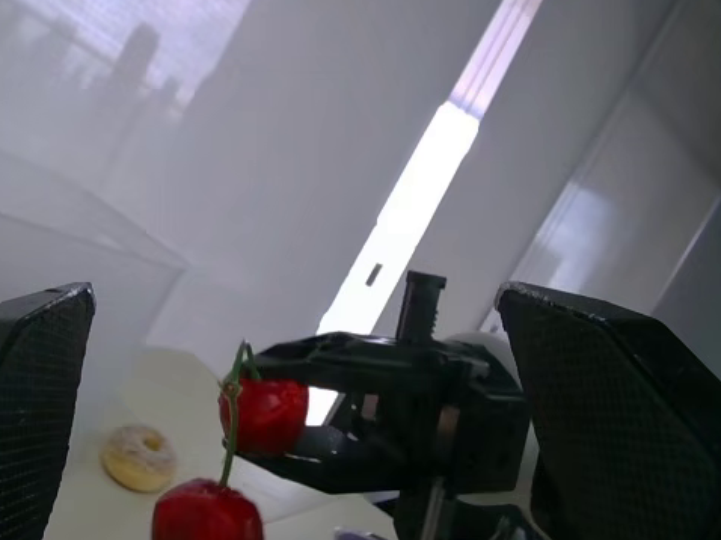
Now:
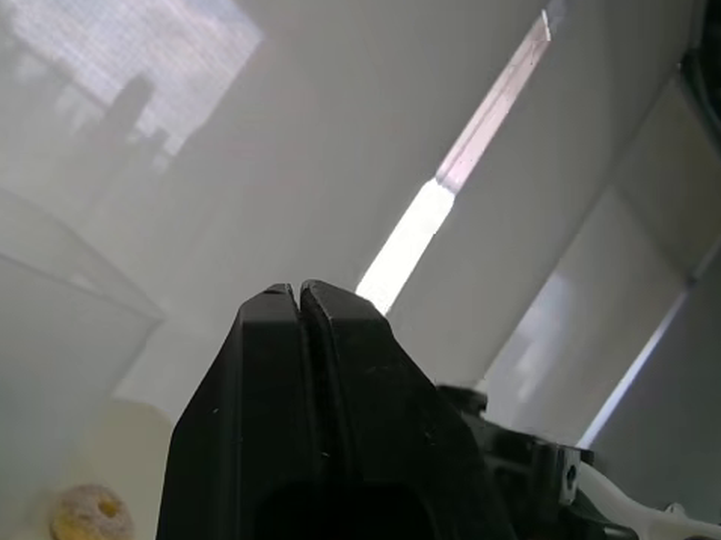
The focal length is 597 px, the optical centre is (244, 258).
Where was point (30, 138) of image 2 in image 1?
[43, 105]
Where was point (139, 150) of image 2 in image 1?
[149, 103]
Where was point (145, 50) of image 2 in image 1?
[144, 6]
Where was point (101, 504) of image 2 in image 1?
[146, 440]
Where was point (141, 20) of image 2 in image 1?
out of view
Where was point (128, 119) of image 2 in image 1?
[136, 75]
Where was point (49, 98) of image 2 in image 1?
[56, 65]
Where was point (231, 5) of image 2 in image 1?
out of view
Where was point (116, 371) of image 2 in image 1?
[145, 319]
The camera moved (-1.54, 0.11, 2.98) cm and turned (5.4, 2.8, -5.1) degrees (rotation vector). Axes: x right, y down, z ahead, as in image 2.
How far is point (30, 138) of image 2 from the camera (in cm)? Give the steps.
Same point in image 1: (43, 105)
Lens distortion: small
With the camera's turn undone = (43, 105) rotated by (-5.4, -2.8, 5.1) degrees = (27, 143)
Disparity in y = 143 - 138 = 5 px, too small to triangulate
Estimated depth: about 78.6 cm
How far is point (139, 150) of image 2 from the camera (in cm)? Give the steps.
Same point in image 1: (149, 103)
Lens distortion: small
With the camera's turn undone = (149, 103) rotated by (-5.4, -2.8, 5.1) degrees = (133, 152)
Disparity in x = 133 - 139 = -6 px, too small to triangulate
Estimated depth: about 89.5 cm
